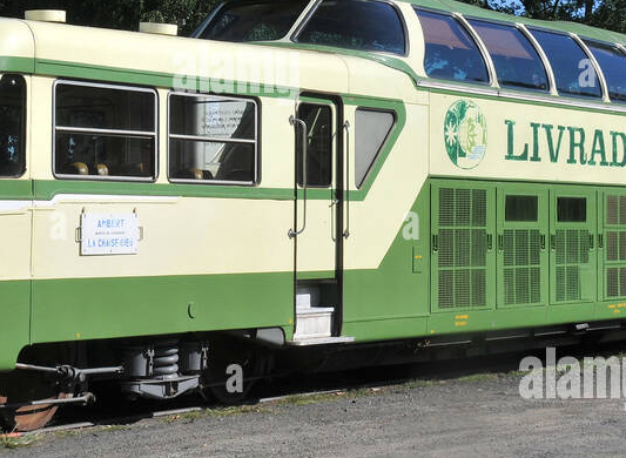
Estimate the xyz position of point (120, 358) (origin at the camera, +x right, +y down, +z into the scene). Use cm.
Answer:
(-162, 109, 1162)

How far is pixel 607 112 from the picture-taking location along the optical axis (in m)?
16.8

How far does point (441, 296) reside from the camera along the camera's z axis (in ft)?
47.1

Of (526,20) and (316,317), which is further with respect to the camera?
(526,20)

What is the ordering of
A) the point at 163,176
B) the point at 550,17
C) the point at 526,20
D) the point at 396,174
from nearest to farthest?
the point at 163,176, the point at 396,174, the point at 526,20, the point at 550,17

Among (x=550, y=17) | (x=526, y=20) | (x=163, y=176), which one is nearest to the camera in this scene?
(x=163, y=176)

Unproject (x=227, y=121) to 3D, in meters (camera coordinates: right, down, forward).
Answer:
(-0.75, -0.94, 12.05)

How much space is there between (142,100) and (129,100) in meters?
0.14

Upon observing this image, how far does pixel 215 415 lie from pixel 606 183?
6744 mm

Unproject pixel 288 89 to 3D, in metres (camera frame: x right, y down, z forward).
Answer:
(-0.22, -1.26, 12.45)

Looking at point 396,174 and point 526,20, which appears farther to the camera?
point 526,20

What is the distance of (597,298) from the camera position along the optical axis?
1687 centimetres

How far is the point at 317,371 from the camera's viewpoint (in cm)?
1471

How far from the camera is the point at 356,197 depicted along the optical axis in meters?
13.2

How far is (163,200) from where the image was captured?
11422mm

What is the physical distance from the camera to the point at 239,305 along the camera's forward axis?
12.2 meters

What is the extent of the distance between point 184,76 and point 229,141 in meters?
0.76

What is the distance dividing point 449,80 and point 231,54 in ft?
10.7

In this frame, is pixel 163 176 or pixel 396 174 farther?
pixel 396 174

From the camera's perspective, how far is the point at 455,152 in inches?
569

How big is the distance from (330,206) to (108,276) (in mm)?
2756

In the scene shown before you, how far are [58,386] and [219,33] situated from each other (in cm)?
480

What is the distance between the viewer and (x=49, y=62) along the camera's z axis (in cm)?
1052
